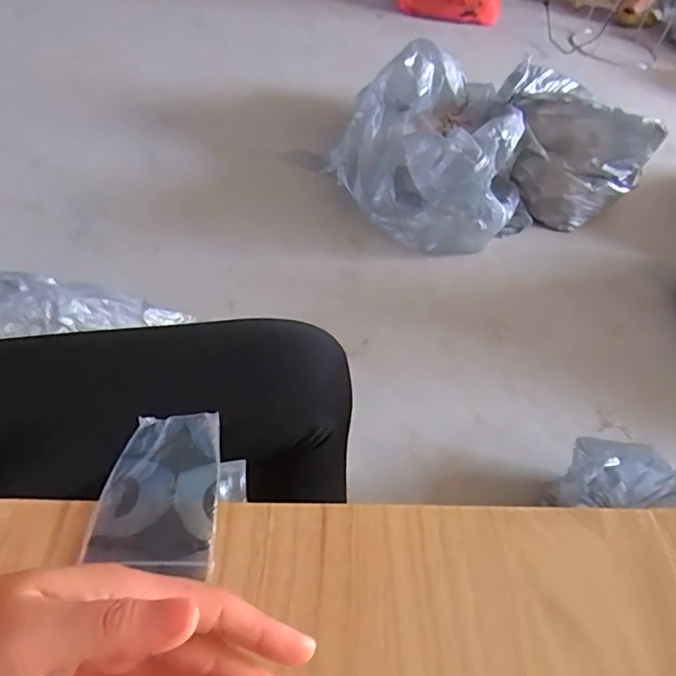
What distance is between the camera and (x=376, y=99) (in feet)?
4.356

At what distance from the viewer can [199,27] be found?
6.261 ft

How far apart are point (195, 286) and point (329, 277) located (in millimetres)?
271

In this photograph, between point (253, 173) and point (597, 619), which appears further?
point (253, 173)

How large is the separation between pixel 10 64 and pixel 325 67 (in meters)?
0.951

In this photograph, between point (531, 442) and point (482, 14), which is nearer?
point (531, 442)

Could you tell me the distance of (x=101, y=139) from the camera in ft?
4.807

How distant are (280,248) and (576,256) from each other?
70.9cm

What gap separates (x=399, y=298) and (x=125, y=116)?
1078mm

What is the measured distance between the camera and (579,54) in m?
2.014

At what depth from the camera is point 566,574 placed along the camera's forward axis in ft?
0.953

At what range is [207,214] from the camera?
122.9 centimetres

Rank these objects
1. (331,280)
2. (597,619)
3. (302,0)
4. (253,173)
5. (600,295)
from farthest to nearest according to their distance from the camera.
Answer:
(302,0)
(253,173)
(600,295)
(331,280)
(597,619)

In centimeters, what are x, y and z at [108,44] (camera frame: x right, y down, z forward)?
(-71.4, -91.2, 166.8)

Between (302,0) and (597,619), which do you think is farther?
(302,0)

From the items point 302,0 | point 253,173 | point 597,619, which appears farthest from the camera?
point 302,0

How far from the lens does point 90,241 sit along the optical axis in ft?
3.783

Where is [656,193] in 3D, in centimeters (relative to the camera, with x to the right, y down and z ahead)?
(89.5, -40.5, 151.0)

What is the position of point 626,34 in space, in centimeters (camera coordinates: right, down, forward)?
(117.3, -123.8, 218.7)

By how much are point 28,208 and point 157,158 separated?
398mm

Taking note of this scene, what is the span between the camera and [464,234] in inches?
46.61

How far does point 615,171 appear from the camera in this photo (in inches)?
49.49

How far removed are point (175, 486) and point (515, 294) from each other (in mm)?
1072
